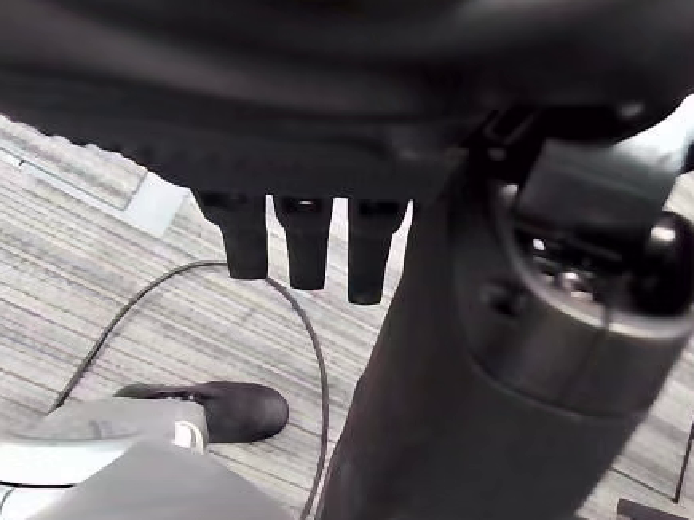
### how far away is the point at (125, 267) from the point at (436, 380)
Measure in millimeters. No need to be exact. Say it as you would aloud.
five hundred eighty-two millimetres

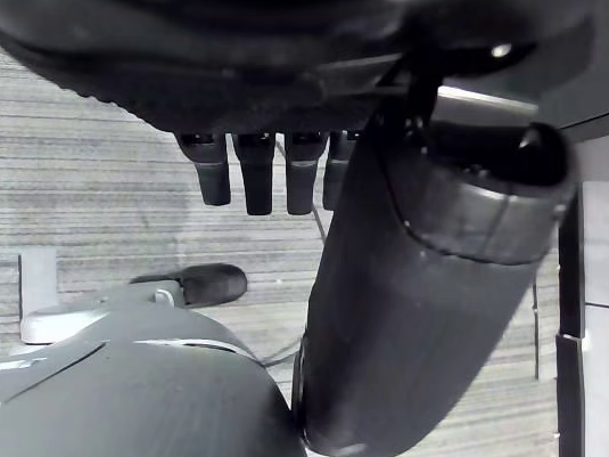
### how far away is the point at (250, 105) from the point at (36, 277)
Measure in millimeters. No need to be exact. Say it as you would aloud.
six hundred forty-five millimetres

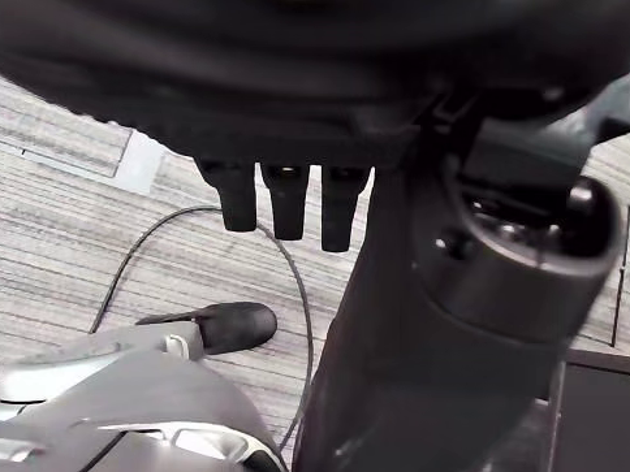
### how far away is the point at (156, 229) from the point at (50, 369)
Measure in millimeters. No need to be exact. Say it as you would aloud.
three hundred forty-five millimetres

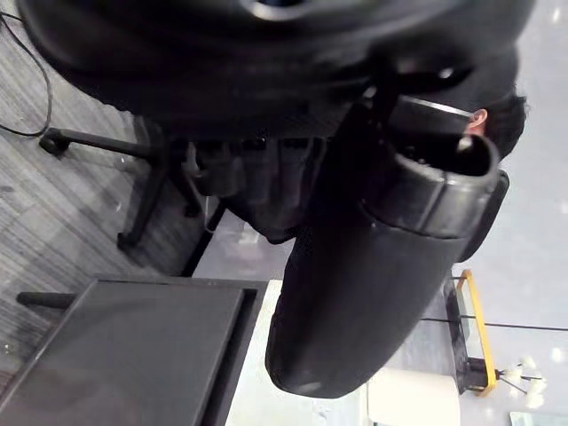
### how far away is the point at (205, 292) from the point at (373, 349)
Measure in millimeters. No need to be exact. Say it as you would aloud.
four hundred twenty-two millimetres

